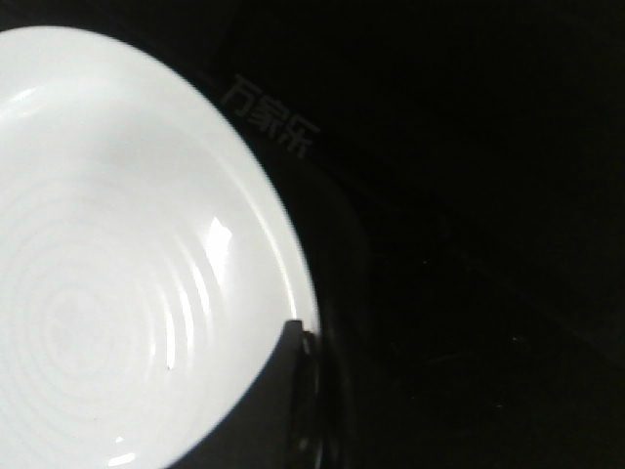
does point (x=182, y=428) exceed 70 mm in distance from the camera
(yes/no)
yes
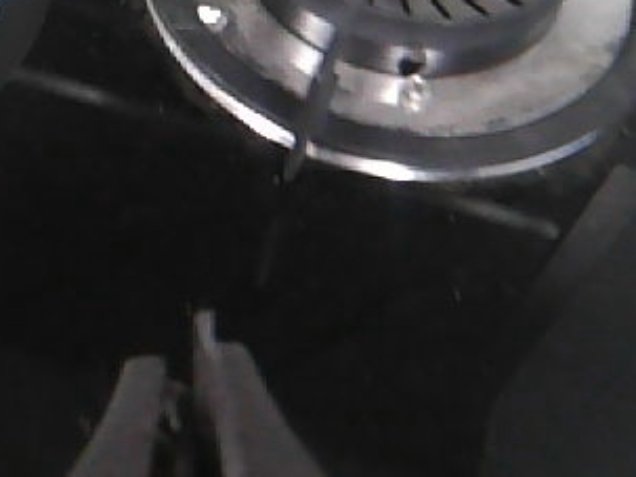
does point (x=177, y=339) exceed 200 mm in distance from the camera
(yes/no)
yes
